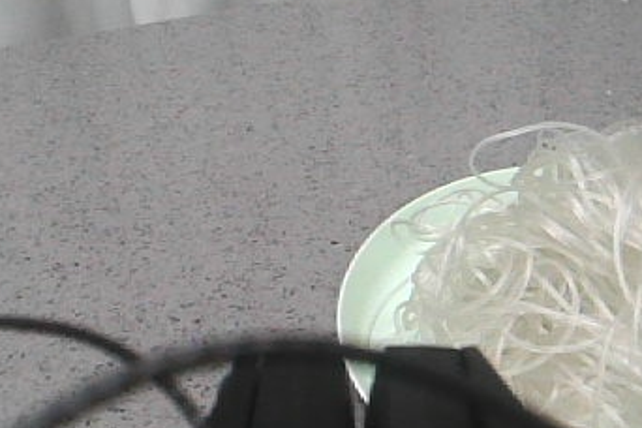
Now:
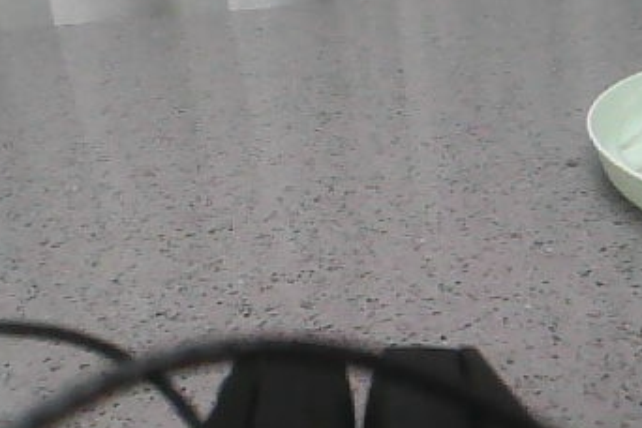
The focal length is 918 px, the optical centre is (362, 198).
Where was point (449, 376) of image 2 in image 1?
on the gripper
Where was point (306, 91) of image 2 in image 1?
[36, 223]
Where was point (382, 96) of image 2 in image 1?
[122, 232]
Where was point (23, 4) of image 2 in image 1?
out of view
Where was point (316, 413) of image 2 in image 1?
on the gripper
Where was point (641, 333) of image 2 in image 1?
out of view
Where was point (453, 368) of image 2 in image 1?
on the gripper
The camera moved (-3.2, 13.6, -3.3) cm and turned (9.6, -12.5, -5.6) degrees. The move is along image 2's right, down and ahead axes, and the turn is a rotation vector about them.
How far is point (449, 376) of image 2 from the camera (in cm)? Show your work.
Same point in image 1: it moves with the camera, so can't triangulate
Depth ≈ 10.5 cm
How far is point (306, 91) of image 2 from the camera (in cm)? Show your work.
Same point in image 1: (36, 223)
Lens distortion: small
With the camera's turn undone = (36, 223) rotated by (-9.6, 12.5, 5.6) degrees = (237, 353)
Disparity in y = 353 - 91 = 262 px
Pixels from centre = 353 - 198 = 155 px
Depth = (focal length * move down - pixels from centre * move ahead) / disparity = (918 * 13.6 - 155 * (-3.3)) / 262 = (12484.8 - (-511.5)) / 262 = 12996.3 / 262 = 49.6 cm
